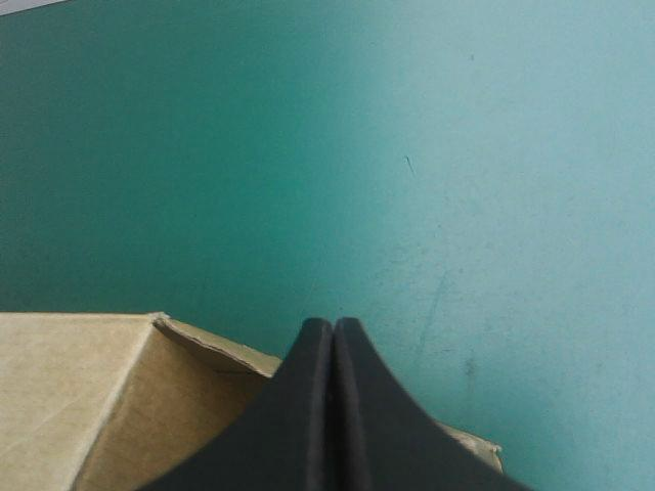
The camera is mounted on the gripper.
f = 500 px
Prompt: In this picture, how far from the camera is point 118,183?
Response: About 0.433 m.

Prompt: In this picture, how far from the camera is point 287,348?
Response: About 0.340 m.

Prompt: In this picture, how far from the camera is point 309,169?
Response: About 0.379 m.

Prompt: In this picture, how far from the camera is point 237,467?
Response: About 0.063 m.

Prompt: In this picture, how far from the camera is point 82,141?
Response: About 0.462 m.

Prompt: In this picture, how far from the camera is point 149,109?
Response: About 0.449 m.

